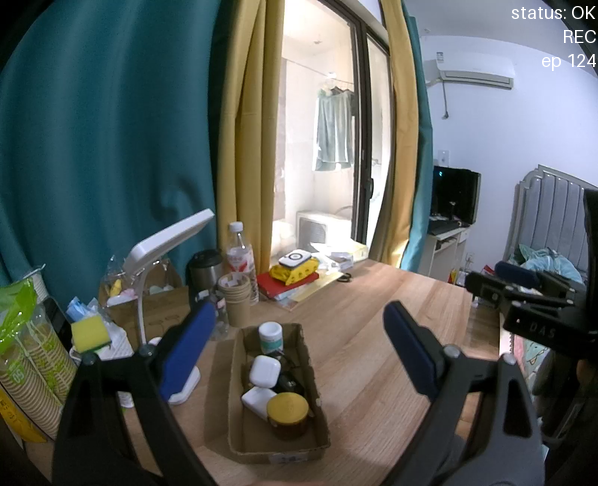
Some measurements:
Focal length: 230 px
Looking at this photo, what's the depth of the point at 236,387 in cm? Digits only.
29.9
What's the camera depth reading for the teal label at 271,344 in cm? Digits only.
38.2
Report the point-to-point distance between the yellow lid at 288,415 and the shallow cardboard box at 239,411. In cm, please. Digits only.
9.1
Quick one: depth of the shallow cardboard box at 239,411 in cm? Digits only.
27.3
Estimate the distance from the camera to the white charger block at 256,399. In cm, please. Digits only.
29.4
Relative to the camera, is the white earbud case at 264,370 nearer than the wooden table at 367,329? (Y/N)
Y
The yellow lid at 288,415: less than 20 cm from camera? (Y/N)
N
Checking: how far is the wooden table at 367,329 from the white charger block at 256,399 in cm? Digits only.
30.6
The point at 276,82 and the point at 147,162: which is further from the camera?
point at 276,82
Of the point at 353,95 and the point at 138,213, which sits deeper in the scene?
point at 353,95
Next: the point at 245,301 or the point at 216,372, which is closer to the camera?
point at 216,372
